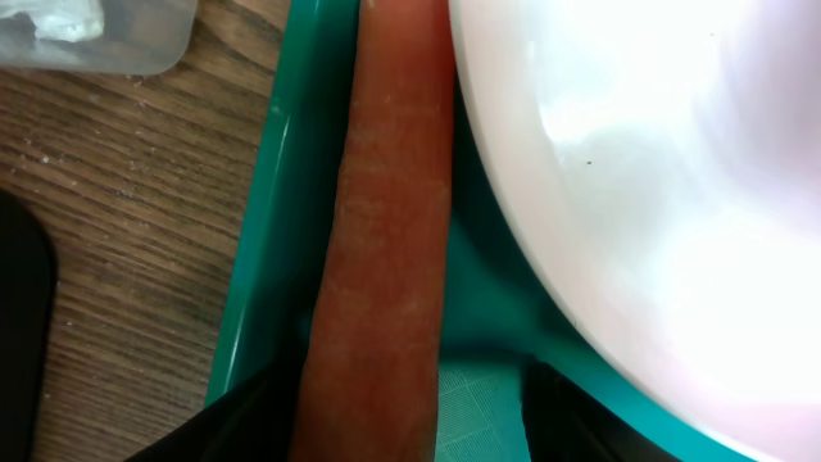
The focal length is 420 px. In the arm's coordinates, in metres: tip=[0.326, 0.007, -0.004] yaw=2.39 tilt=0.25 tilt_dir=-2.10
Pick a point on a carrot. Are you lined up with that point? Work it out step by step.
Carrot: pixel (366, 406)
Where the gripper would land: (407, 379)
Error right in the picture ≈ -0.005 m
Error up in the picture ≈ 0.010 m (measured in the arm's xy plane; from this camera angle, the point appears below the landing spot)
Picture right, in the arm's axes = (cos(yaw), sin(yaw)) = (cos(2.39), sin(2.39)) = (-0.731, 0.683)
Picture up, in the arm's axes = (-sin(yaw), cos(yaw)) = (-0.683, -0.731)
Move = error right · picture right + error up · picture up = -0.005 · (-0.731, 0.683) + 0.010 · (-0.683, -0.731) = (-0.003, -0.011) m
New position = tip + move = (0.326, 0.007) + (-0.003, -0.011) = (0.323, -0.004) m
Length of the move = √((-0.003)² + (-0.011)²) = 0.011 m
Lined up (within 0.02 m)? 0.011 < 0.02, so yes
